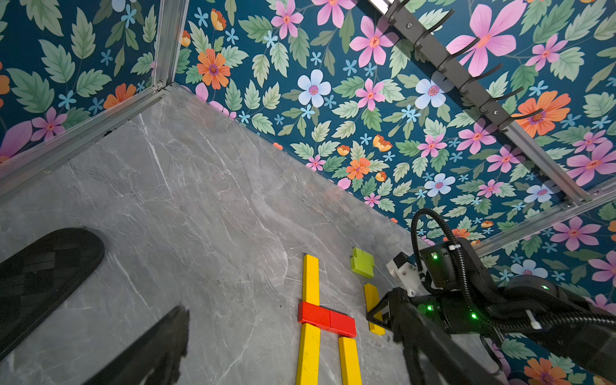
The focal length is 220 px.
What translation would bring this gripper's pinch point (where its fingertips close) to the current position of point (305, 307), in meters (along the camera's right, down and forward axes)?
(0.012, 0.133, 0.276)

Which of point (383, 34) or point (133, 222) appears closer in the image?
point (133, 222)

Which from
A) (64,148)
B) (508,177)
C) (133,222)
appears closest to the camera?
(133,222)

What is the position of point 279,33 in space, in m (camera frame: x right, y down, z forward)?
(-0.042, -0.337, 0.484)

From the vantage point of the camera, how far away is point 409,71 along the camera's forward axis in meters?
0.506

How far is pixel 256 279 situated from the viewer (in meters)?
0.368

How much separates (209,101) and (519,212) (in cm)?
102.4

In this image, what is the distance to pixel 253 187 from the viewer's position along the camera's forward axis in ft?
1.594

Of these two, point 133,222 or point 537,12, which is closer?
point 133,222

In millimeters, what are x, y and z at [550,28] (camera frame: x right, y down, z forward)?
(501, -308, 429)

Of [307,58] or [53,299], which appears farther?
[307,58]

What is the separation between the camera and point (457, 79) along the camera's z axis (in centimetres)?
47.2

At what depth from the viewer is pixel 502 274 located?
2.530 feet

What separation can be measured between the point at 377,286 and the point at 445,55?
1.631 feet

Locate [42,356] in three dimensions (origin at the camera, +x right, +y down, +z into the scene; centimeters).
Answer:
(-24.7, 14.7, 20.8)

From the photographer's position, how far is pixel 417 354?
0.274 feet

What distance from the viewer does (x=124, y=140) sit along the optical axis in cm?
38.6

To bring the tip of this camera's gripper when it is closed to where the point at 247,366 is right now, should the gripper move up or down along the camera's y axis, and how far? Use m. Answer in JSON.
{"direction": "down", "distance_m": 0.168}

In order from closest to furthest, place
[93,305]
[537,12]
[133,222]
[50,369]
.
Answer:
[50,369], [93,305], [133,222], [537,12]

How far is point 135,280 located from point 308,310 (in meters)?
0.259

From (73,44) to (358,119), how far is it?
1.843ft

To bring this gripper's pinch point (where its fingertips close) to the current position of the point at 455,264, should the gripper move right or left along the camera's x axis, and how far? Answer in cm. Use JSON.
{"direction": "right", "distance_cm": 22.7}

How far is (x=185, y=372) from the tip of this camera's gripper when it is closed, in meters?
0.254

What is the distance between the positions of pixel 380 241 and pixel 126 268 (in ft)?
1.935

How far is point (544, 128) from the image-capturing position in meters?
0.549

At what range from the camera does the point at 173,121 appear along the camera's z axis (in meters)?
0.475

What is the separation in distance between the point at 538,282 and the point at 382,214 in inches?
19.03
